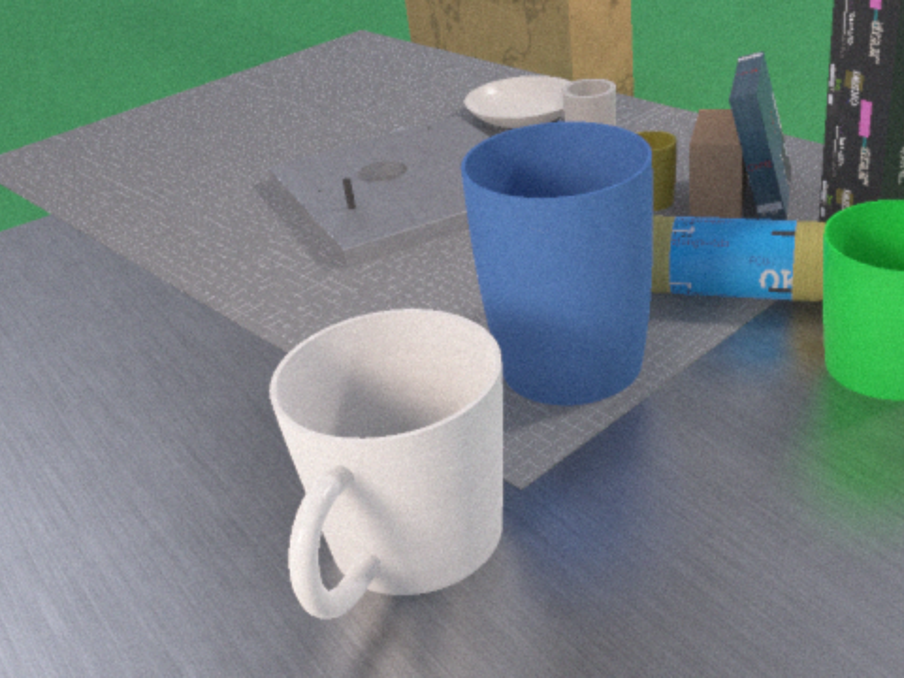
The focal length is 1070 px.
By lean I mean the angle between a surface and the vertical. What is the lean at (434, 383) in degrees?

5

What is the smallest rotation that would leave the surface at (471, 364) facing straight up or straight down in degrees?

85

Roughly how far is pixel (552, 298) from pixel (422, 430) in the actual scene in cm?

13

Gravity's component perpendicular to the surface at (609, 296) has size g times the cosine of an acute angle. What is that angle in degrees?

87

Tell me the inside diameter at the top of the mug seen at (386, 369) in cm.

9

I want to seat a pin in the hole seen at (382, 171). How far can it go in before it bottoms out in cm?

1

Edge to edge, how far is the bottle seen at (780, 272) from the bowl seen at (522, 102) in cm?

23

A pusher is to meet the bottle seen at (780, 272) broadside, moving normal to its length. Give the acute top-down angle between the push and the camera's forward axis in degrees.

18

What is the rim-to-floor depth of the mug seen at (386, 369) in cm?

8

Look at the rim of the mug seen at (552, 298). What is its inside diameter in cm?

9

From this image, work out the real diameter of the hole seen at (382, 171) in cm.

4

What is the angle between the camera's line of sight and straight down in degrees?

58

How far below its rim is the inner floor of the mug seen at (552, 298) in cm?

11

